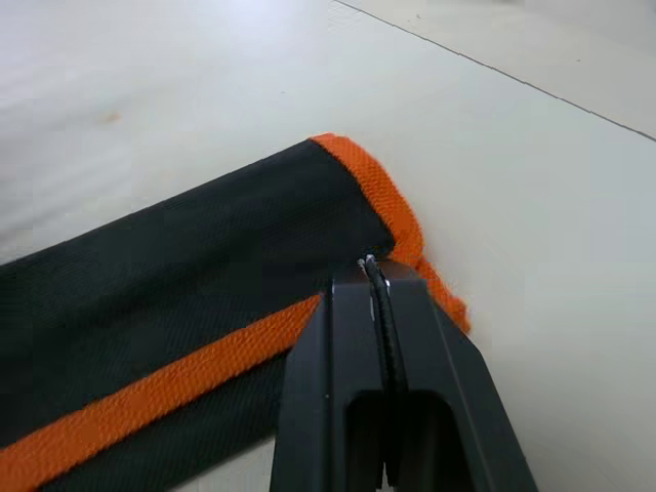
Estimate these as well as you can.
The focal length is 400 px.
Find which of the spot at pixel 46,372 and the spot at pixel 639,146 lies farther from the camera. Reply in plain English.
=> The spot at pixel 639,146 is deeper.
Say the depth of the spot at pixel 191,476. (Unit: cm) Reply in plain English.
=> Somewhere near 8.7cm.
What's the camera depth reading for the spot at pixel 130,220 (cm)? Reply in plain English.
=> About 12.9cm from the camera.
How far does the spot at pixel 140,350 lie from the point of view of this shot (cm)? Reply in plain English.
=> I'd estimate 10.3cm.
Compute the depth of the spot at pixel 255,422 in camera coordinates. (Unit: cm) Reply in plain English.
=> It's 9.1cm away.
